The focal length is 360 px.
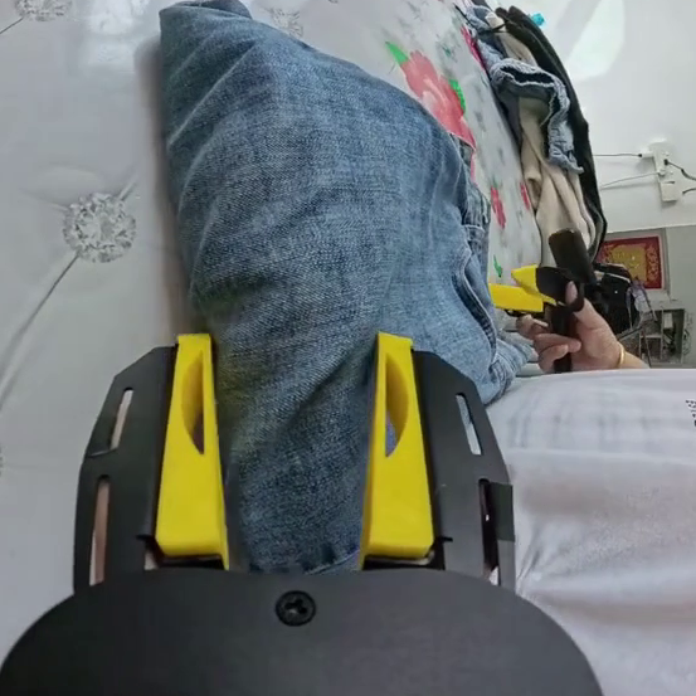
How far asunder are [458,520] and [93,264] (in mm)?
175

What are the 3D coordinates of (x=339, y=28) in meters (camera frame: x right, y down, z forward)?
(0.002, -0.343, 0.289)

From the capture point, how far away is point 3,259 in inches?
4.06

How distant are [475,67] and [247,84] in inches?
34.28

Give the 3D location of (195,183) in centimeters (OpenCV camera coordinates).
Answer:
(-6.7, -7.4, 13.9)

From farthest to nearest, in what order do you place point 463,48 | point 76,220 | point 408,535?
point 463,48, point 76,220, point 408,535

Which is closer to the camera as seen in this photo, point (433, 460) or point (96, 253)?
point (433, 460)

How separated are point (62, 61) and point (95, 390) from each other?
180 millimetres

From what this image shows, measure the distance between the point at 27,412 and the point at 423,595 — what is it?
0.163m

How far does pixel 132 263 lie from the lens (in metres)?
0.152

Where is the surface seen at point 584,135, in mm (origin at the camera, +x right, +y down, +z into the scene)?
(730, -614, 822)

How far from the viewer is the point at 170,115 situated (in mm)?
149

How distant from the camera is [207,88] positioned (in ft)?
0.462

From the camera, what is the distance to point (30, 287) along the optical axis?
0.374ft

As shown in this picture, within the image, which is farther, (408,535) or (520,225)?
(520,225)

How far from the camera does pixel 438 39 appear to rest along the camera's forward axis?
0.520 metres

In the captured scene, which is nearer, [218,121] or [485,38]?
[218,121]

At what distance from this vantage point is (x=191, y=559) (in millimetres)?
59

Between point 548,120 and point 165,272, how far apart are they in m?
1.090

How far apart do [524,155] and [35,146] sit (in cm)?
111.6

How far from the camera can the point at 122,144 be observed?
0.469 feet

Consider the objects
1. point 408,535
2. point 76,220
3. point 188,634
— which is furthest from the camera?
point 76,220

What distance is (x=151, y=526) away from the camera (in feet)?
0.195
